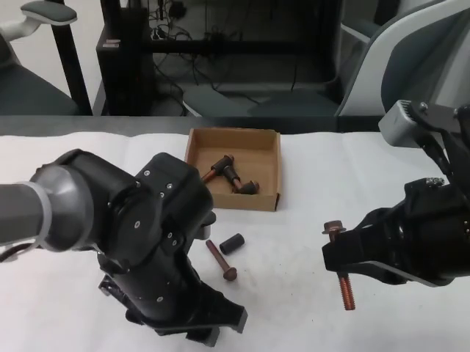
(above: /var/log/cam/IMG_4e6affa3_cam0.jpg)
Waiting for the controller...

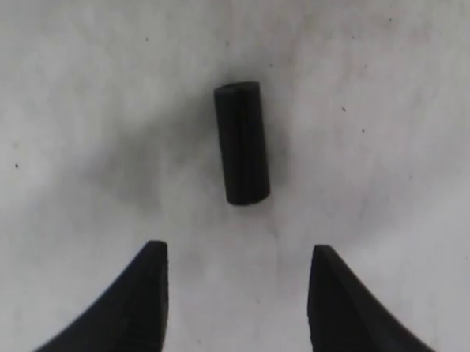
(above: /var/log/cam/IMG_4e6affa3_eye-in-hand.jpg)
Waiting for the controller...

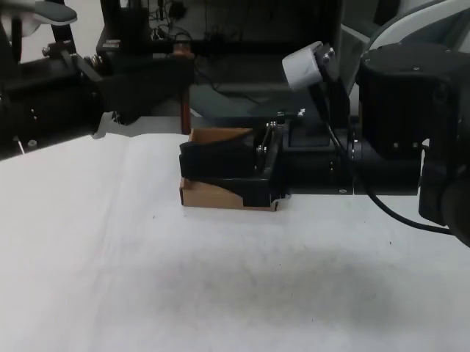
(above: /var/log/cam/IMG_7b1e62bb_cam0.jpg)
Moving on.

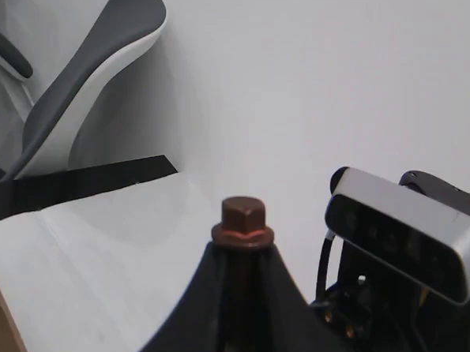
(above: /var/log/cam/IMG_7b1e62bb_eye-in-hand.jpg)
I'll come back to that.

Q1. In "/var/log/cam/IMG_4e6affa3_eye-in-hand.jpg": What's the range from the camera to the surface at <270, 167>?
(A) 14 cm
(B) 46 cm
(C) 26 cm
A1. (A) 14 cm

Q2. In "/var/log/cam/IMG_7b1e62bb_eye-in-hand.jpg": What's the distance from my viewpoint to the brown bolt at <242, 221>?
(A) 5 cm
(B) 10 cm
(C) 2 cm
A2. (B) 10 cm

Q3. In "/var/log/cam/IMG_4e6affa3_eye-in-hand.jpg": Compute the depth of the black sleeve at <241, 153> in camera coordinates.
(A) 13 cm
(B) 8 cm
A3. (A) 13 cm

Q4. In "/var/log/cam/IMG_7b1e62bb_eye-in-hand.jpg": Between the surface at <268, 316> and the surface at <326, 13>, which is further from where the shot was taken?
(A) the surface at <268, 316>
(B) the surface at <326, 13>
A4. (B) the surface at <326, 13>

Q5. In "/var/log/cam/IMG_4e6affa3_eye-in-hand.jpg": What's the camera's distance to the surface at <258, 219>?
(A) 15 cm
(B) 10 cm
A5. (A) 15 cm

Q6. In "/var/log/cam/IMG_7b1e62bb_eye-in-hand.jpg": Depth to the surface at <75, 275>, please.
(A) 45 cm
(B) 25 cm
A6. (A) 45 cm

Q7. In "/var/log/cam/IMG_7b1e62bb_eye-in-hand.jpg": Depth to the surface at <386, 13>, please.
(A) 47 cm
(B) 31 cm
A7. (A) 47 cm

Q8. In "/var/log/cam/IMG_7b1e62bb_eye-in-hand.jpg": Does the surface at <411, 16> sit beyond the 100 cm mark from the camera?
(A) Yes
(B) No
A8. (B) No

